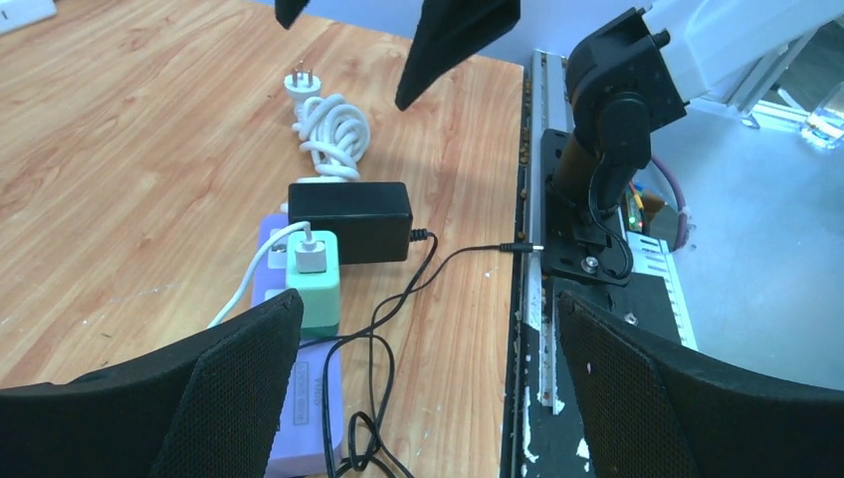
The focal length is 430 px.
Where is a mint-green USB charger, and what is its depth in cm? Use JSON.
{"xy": [317, 284], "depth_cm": 20.5}
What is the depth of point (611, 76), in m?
0.284
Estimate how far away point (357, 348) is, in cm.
27.2
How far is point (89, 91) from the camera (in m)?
0.393
